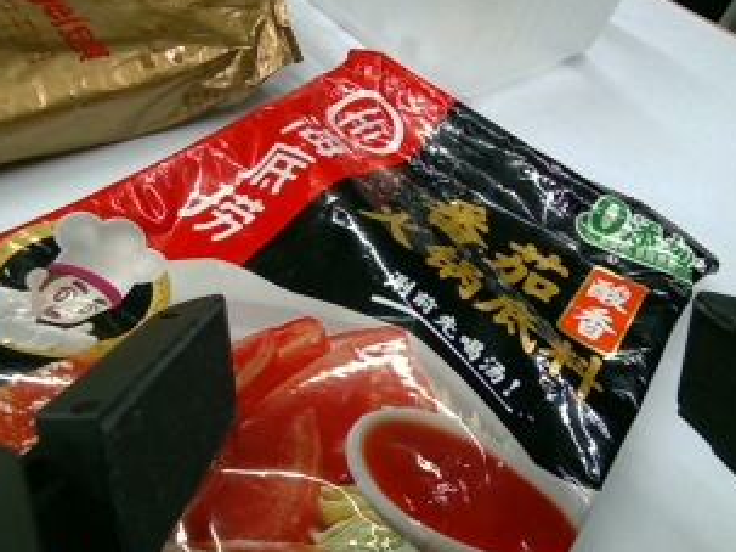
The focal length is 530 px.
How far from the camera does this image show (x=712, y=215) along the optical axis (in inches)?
8.80

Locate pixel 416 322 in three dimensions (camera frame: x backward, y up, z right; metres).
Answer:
(-0.121, -0.011, 0.011)

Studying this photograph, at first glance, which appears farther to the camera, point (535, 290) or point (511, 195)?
point (511, 195)

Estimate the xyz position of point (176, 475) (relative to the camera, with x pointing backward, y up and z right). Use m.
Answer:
(-0.073, -0.027, -0.026)

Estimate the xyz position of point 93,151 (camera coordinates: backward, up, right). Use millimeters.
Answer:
(-192, 43, -95)

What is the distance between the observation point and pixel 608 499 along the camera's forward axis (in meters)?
0.14

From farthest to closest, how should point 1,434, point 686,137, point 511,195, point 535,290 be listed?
1. point 686,137
2. point 511,195
3. point 535,290
4. point 1,434

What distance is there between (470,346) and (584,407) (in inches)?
1.22

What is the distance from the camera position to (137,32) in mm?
189

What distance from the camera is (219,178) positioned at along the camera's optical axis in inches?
5.97

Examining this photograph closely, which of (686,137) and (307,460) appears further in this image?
(686,137)

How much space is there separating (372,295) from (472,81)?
0.15 m

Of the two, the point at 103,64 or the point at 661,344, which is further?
the point at 103,64

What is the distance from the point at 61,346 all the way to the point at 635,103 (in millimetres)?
284

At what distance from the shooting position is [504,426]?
111 millimetres

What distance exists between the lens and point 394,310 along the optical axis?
0.403ft

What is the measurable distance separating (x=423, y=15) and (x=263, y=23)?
0.07 metres

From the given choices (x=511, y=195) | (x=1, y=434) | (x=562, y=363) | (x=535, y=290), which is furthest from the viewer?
(x=511, y=195)

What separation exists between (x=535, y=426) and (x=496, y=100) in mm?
184

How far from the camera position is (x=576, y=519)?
4.11 inches

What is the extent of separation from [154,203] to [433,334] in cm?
8.0

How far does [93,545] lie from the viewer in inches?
2.46

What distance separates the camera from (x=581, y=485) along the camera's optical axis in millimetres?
109
